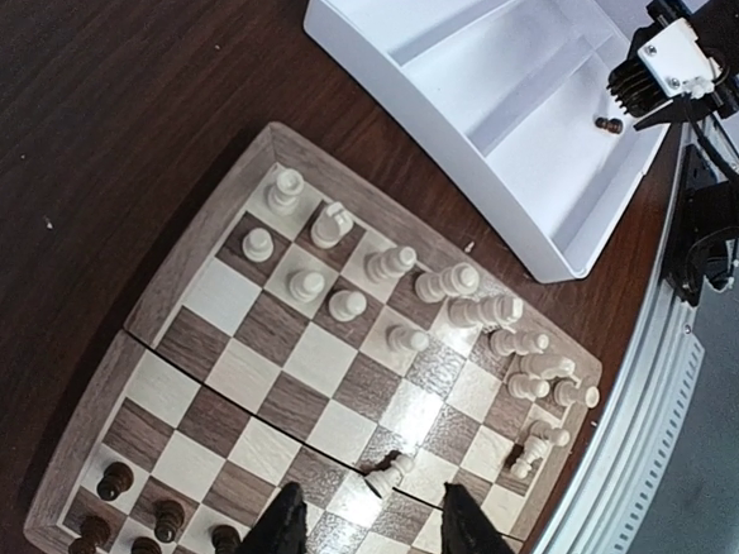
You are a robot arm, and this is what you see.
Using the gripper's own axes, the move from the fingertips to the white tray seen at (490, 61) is 9.5cm to the right, 12.6cm up and 29.9cm forward.
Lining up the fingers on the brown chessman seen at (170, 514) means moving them 10.4cm to the left and 9.4cm down.
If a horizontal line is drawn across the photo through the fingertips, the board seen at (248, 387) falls above it.
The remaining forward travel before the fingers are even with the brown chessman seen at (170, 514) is 5.0cm.
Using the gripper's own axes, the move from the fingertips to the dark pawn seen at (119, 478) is 12.5cm to the left, 7.0cm down and 5.0cm forward.
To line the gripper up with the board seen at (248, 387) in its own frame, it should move 6.5cm to the left and 4.8cm down.
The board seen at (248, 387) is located 13.2cm from the end effector's fingertips.
